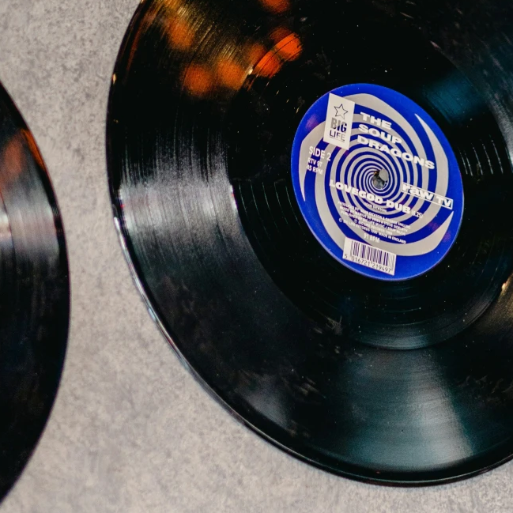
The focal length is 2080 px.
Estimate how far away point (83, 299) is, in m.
0.947
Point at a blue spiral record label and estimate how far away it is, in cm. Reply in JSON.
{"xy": [376, 182], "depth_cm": 102.4}
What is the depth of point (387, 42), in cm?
104.9
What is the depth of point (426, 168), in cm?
104.2
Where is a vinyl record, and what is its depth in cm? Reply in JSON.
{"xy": [365, 189], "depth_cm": 102.0}
